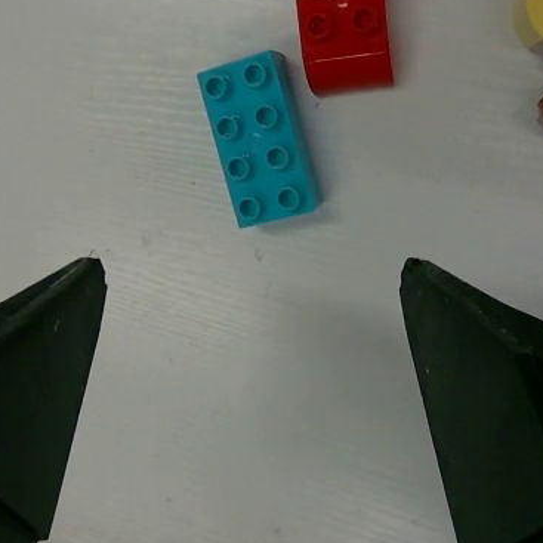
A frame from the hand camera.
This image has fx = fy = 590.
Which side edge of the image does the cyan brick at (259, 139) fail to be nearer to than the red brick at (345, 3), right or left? Right.
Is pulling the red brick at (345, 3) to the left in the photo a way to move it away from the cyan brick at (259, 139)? No.
